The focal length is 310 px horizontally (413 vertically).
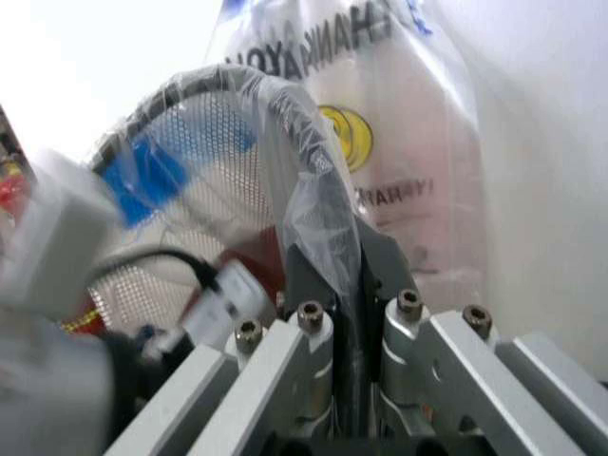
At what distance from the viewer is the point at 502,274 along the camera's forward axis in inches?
16.21

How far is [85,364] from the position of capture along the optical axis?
5.38 inches

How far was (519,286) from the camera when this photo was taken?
0.41m

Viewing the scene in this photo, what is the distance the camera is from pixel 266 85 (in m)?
0.12

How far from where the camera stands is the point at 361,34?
314 millimetres

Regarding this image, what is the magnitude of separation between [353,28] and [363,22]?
0.01 m

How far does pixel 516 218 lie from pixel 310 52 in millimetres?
300

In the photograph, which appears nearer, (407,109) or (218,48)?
(407,109)

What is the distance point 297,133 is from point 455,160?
253 millimetres

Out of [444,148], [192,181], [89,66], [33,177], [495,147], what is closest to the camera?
[33,177]

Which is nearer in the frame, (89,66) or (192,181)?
(192,181)

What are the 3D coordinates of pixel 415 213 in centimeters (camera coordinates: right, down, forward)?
(13.0, -1.6, 34.6)

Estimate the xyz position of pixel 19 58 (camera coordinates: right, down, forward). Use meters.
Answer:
(-0.573, -0.266, 0.625)

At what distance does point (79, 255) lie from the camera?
123mm

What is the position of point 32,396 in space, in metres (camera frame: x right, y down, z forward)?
(-0.105, 0.049, 0.121)

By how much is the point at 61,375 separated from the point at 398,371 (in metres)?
0.14

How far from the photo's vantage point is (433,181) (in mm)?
326

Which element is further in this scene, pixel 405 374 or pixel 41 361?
pixel 41 361

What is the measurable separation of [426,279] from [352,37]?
220mm

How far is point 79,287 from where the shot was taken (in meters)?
0.13

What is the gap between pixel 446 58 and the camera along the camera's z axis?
0.29m

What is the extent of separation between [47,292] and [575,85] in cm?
45.5

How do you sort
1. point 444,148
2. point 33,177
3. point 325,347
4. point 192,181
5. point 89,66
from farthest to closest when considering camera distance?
point 89,66
point 444,148
point 192,181
point 33,177
point 325,347
